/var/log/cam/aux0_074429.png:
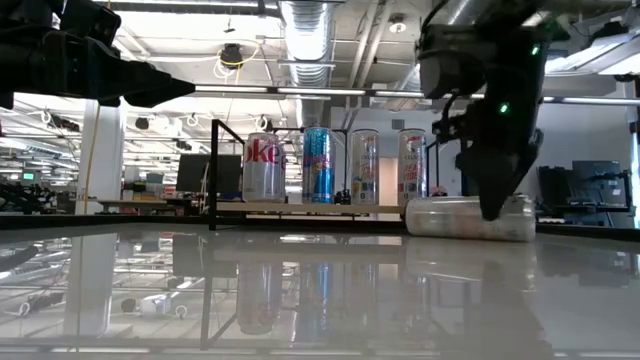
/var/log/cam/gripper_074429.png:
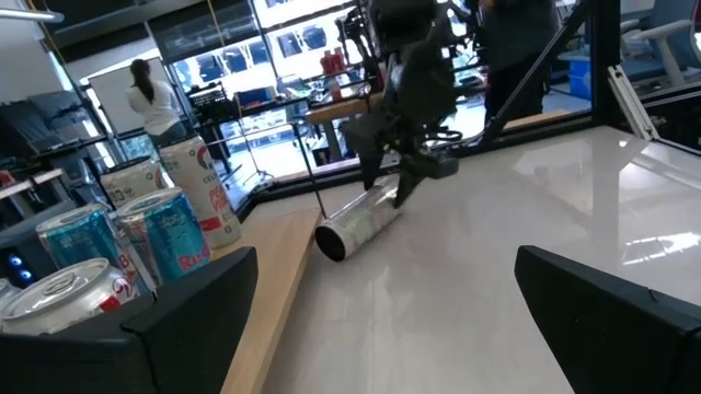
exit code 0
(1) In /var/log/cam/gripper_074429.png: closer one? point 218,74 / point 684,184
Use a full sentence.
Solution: Between point 218,74 and point 684,184, the lens is nearest to point 684,184.
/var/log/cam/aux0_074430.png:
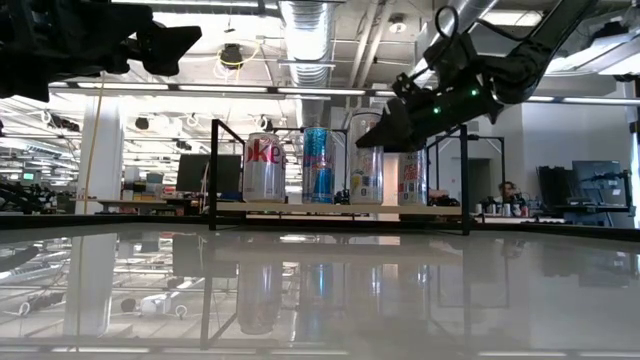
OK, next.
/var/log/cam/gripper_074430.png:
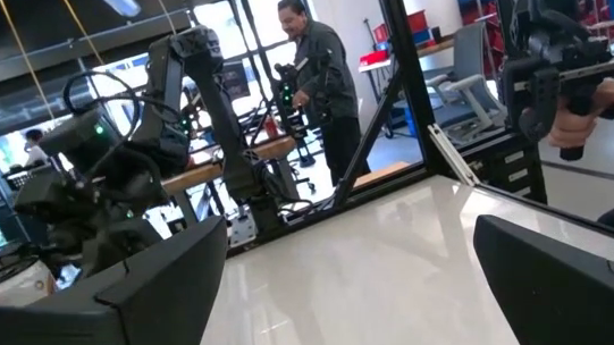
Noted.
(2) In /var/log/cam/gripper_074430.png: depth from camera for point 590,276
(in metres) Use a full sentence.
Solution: The image puts point 590,276 at a depth of 0.07 meters.
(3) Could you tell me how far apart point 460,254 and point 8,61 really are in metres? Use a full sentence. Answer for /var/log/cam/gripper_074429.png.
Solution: The segment joining point 460,254 and point 8,61 has a length of 5.29 meters.
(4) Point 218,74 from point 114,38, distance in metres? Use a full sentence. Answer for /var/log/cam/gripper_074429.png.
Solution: Point 114,38 lies at a distance from point 218,74 of about 1.30 meters.
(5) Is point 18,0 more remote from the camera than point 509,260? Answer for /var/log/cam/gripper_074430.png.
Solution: Yes
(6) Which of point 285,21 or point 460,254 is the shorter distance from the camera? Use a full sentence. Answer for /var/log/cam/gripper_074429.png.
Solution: Of point 460,254 and point 285,21, the one nearer the lens is point 460,254.
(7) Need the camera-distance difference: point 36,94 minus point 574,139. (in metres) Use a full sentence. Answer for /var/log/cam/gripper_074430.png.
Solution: With point 574,139 set to zero depth, point 36,94 sits at 3.27 meters.
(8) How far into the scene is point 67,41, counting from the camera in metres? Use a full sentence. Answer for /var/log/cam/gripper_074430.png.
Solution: Point 67,41 lies at roughly 3.62 meters from the camera.
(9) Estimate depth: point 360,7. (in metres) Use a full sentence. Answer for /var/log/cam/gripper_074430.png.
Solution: Looking through the camera, point 360,7 is about 3.74 meters away.
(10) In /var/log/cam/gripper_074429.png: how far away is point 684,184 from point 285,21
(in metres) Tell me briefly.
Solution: Straight-line distance, point 285,21 to point 684,184: 3.95 meters.
